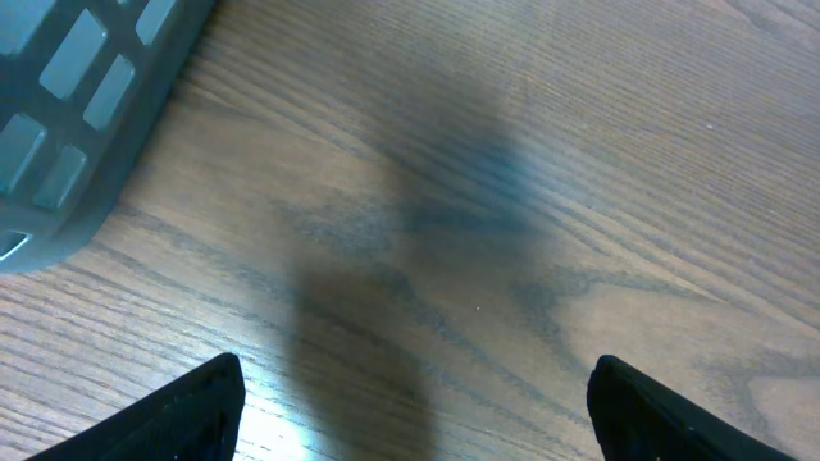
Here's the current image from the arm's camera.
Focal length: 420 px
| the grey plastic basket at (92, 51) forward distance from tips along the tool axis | 2.8in |
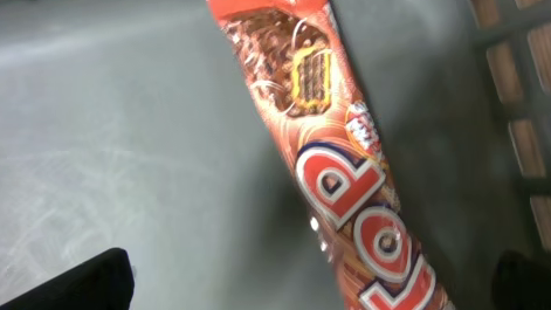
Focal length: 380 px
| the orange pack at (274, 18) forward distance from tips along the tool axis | 3.8in |
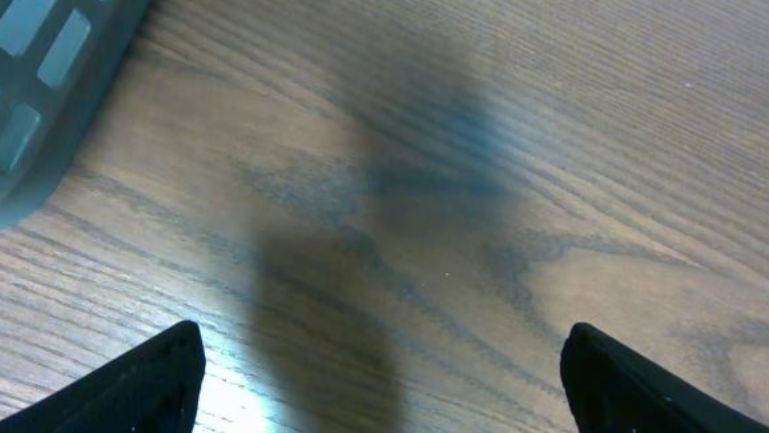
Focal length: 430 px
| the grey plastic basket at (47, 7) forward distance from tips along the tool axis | 2.8in |
